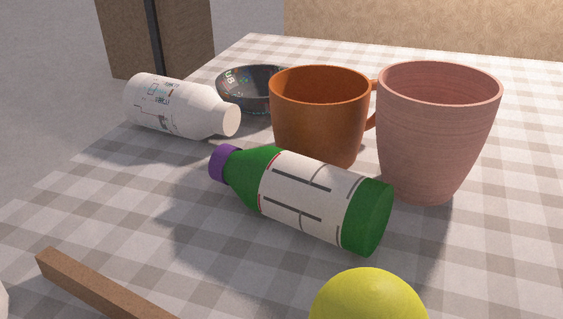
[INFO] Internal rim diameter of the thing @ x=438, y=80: 7.7 centimeters
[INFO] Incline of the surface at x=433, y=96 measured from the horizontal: 84 degrees
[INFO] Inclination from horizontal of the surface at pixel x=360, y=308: 23 degrees
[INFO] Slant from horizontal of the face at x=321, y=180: 21 degrees
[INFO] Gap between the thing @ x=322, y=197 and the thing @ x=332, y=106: 2.1 centimeters
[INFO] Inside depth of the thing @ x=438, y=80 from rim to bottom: 8.7 centimeters
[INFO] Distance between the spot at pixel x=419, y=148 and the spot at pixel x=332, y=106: 7.0 centimeters
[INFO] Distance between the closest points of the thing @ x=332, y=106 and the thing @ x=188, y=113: 3.5 centimeters
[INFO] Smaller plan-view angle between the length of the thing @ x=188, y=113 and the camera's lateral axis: 27 degrees
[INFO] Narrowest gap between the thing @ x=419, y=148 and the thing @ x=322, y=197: 2.6 centimeters
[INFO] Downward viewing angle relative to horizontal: 33 degrees
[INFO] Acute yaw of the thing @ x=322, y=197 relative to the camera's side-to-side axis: 33 degrees
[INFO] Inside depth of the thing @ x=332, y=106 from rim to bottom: 6.5 centimeters
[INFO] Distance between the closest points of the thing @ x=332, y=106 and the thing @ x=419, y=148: 1.0 centimeters
